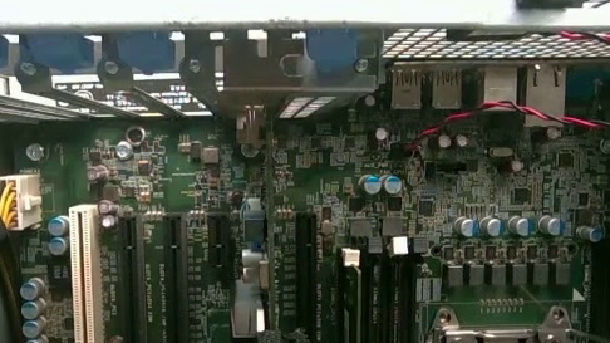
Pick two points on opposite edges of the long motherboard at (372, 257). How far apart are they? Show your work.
Real size ≈ 27.3 cm
Edge pixels: (22, 241), (590, 268)
Size in pixels = √((590 - 22)² + (268 - 241)²) = 569 px
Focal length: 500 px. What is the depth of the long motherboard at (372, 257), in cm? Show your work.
Depth = focal length × real size / size in pixels = 500 × 27.3 / 569 = 24.0 cm
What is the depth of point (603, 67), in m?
0.208
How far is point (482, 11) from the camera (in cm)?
8.1
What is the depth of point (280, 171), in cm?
23.2
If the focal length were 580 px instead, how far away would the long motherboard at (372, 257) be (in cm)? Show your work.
Depth = focal length × real size / size in pixels = 580 × 27.3 / 569 = 27.8 cm
